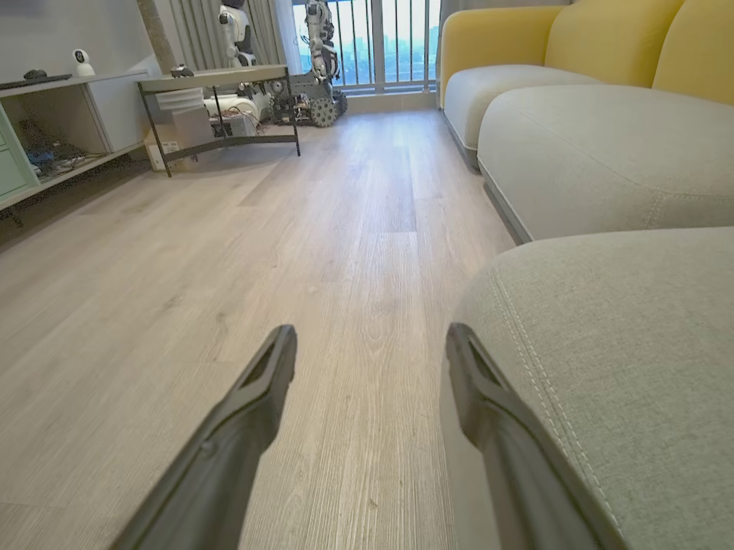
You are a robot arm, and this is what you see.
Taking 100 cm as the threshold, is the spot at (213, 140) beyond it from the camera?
Yes

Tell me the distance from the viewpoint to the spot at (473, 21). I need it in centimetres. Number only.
232.8

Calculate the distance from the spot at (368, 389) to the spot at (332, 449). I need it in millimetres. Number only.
130

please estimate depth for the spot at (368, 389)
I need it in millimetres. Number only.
694

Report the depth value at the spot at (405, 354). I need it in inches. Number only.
30.1

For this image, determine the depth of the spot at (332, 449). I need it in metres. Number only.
0.597

